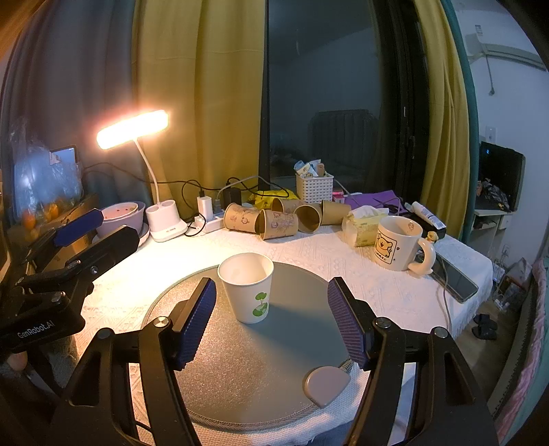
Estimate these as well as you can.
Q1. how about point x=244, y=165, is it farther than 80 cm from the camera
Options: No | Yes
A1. No

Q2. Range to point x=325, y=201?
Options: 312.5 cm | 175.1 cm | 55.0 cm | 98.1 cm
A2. 55.0 cm

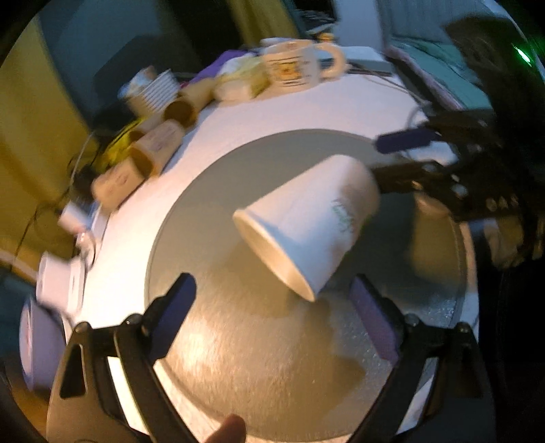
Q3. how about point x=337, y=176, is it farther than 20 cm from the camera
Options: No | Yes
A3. No

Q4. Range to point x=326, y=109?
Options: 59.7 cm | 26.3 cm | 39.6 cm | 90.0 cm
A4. 26.3 cm

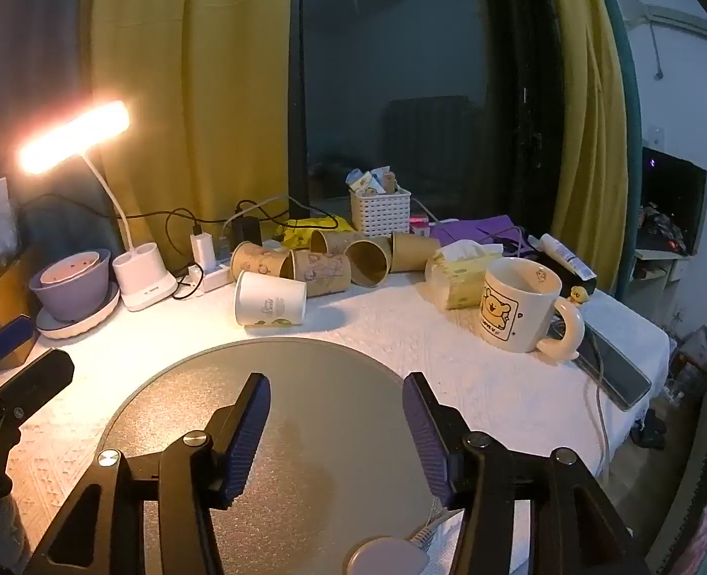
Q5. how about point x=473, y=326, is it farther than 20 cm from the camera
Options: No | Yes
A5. Yes

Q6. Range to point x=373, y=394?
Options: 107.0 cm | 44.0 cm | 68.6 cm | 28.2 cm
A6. 28.2 cm

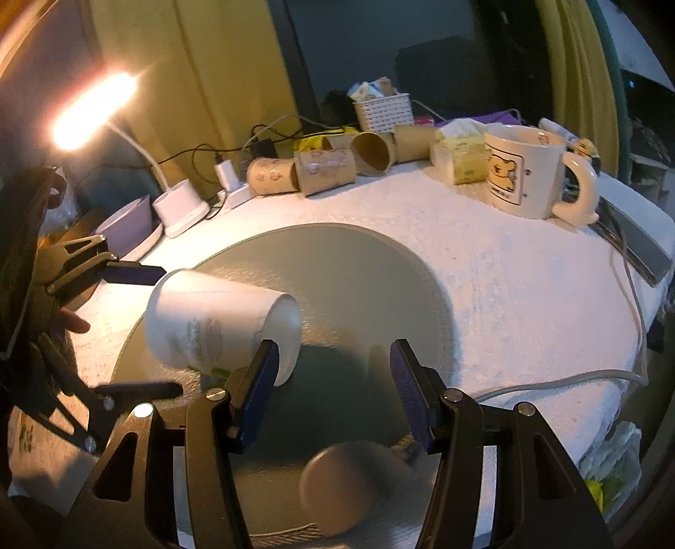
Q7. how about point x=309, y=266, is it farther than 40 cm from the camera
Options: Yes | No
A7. No

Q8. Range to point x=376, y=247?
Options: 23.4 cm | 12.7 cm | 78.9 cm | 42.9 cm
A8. 23.4 cm

